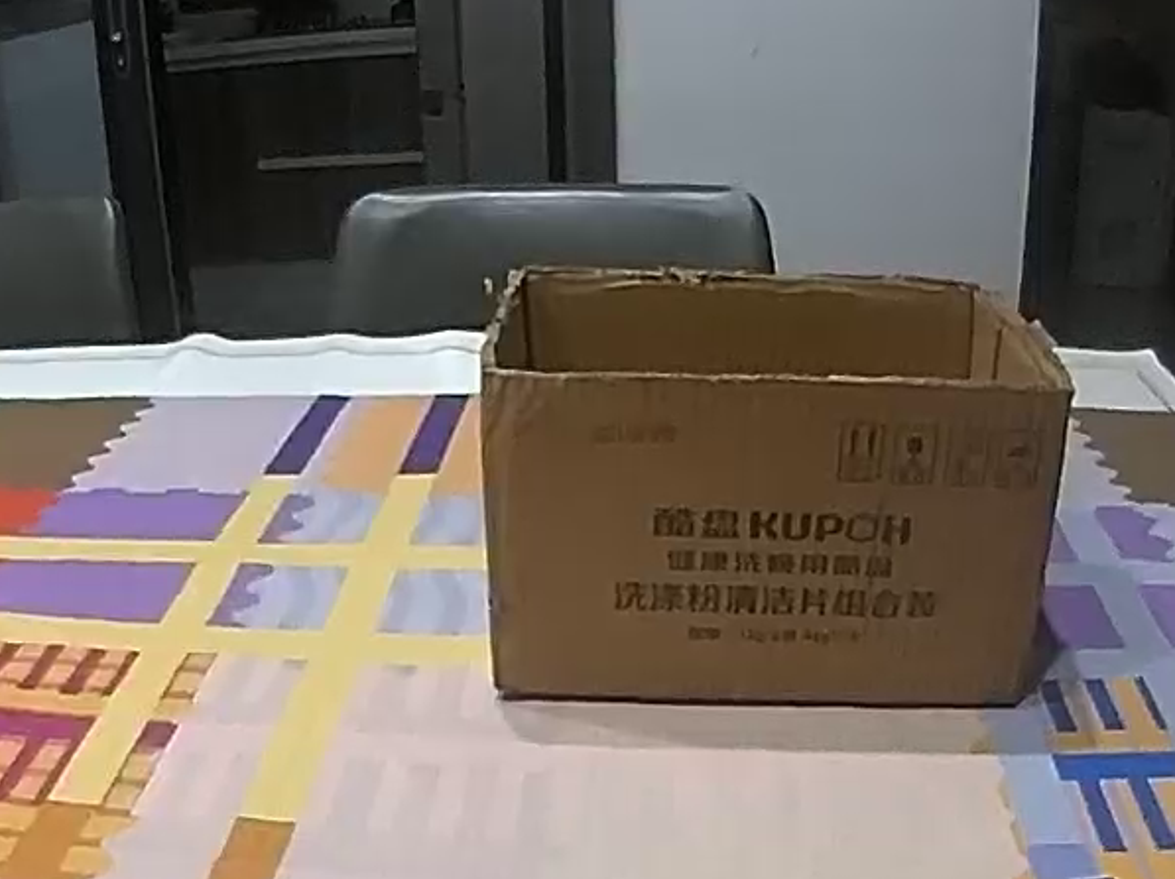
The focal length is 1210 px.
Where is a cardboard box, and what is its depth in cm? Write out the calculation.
Location: (746, 482)
Endpoints: (485, 482), (1055, 495)
Span in the image = √((1055 - 485)² + (495 - 482)²) = 570 px
Actual span ≈ 22.7 cm
Depth = focal length × actual span / span in the image = 1210 × 22.7 / 570 = 48.2 cm
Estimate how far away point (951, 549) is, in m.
0.46
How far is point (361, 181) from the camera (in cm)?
354.4
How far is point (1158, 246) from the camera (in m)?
3.40
